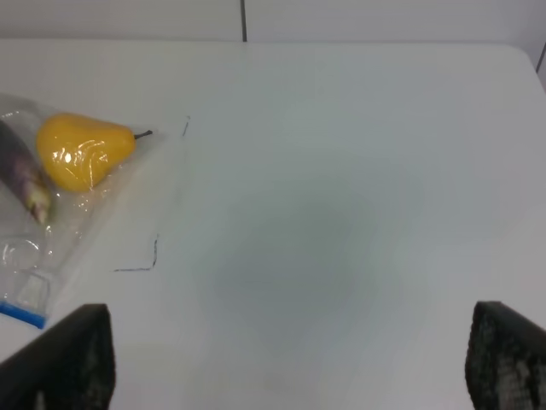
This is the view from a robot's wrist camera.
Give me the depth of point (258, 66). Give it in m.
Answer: 0.659 meters
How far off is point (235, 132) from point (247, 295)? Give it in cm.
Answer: 20.8 centimeters
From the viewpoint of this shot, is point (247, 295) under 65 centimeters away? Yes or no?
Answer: yes
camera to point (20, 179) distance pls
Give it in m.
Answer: 0.506 meters
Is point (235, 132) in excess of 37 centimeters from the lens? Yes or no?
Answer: yes
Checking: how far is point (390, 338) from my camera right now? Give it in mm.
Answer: 416 millimeters
